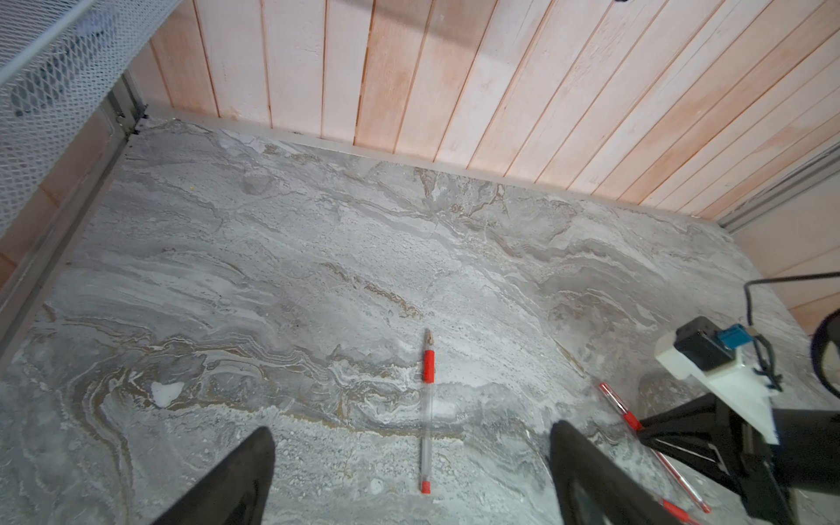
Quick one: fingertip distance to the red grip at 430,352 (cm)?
About 20.4 cm from the red grip at 430,352.

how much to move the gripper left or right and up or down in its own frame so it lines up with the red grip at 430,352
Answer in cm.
It's 1.8 cm right and 11.7 cm down in the gripper's frame.

